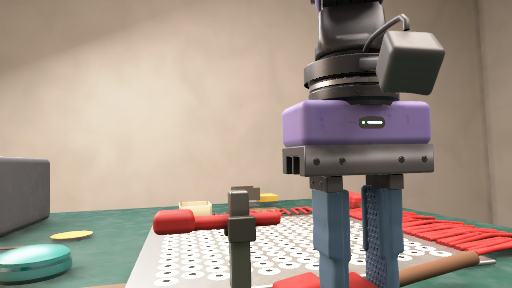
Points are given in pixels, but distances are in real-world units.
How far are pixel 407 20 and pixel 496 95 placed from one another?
3594 millimetres

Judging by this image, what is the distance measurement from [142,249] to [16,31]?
2400 millimetres

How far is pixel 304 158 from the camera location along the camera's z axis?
0.219 meters

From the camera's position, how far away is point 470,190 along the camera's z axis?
3110 millimetres

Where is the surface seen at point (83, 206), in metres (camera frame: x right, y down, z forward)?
(-1.203, 0.436, 2.415)

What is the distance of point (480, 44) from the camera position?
3.234m

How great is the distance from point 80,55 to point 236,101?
1.164 metres

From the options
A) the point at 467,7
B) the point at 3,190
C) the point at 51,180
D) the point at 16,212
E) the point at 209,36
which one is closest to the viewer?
the point at 3,190

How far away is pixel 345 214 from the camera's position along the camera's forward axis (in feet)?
0.767

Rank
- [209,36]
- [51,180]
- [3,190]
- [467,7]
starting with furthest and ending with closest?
[467,7] > [209,36] > [51,180] > [3,190]

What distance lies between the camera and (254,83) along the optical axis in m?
2.738

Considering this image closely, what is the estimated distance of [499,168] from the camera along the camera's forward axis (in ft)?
10.060

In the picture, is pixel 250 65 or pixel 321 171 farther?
pixel 250 65

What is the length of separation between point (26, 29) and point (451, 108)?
3466 millimetres

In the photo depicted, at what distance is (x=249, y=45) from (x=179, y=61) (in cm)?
56.5

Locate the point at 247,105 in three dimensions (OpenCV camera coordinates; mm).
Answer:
(-67, -302, 2714)

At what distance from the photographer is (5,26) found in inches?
93.69

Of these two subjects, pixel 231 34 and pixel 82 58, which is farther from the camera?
pixel 231 34

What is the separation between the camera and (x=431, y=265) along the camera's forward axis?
1.533 ft

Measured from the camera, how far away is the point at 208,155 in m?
2.624

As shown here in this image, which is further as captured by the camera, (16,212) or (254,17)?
(254,17)

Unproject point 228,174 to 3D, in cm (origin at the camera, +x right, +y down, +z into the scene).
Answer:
(-21.0, 23.3, 264.8)

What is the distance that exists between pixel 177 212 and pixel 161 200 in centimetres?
234.2
